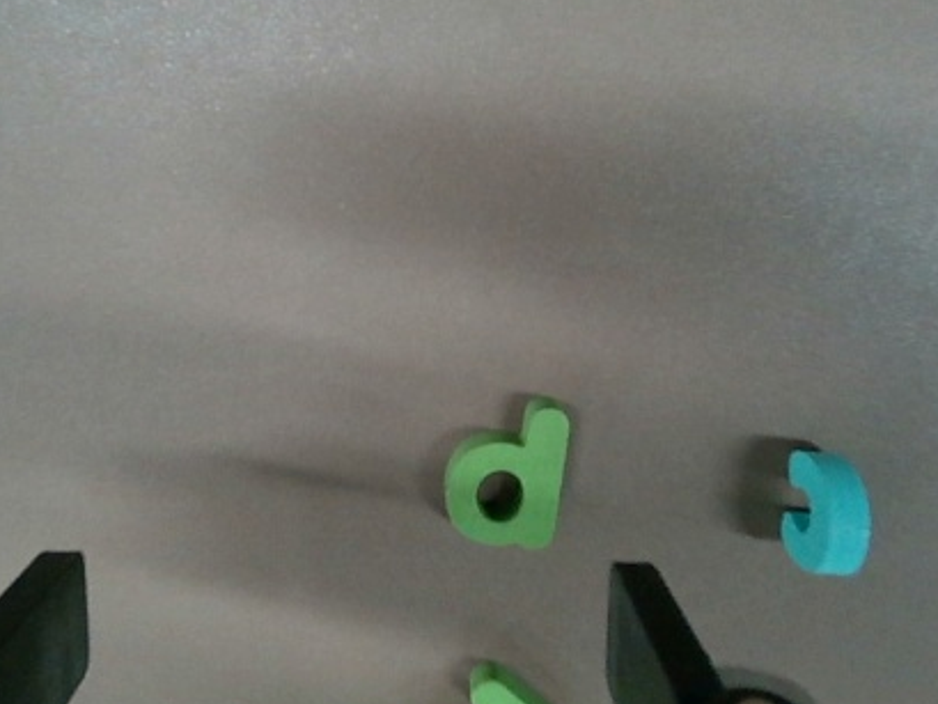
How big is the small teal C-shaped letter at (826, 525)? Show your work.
Physical size ~ 2.5 cm
Endpoints: (826, 452), (826, 574)
Size in the image = 574 - 452 = 122 px
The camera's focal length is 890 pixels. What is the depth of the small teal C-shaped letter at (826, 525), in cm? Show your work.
Distance = focal length * physical size / size in the image = 890 * 2.5 / 122 = 18.2 cm
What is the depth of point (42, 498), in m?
0.206
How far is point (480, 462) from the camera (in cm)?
19.5
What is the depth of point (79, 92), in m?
0.189
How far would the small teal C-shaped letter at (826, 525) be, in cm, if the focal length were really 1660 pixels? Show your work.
Distance = focal length * physical size / size in the image = 1660 * 2.5 / 122 = 34.0 cm
